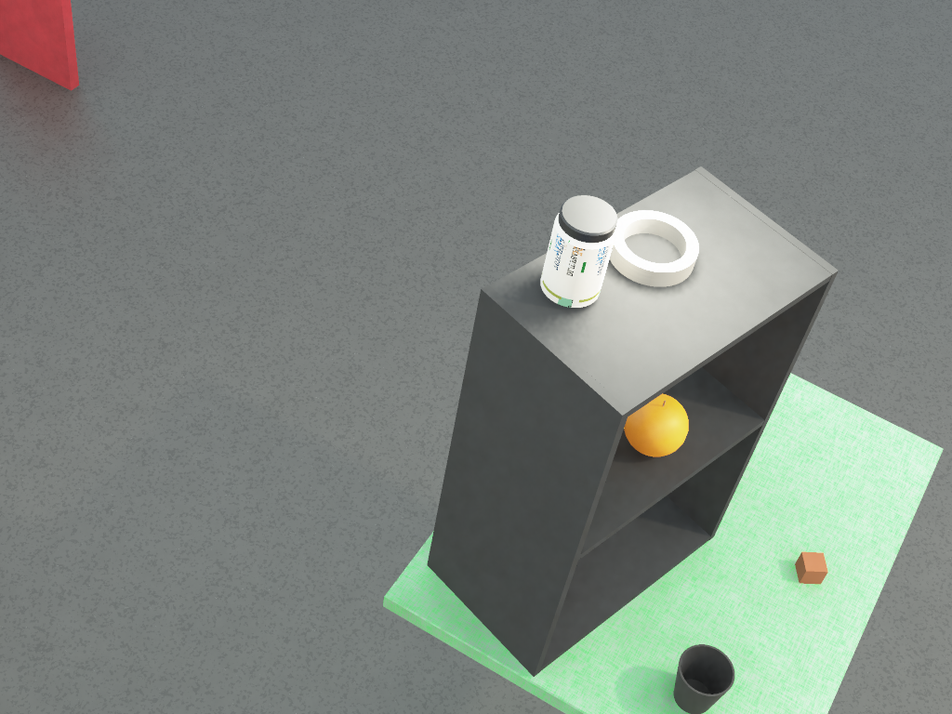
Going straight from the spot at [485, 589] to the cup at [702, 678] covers 0.33 meters.
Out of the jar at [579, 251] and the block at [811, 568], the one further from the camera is the block.
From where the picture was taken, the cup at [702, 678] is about 1.92 meters away.
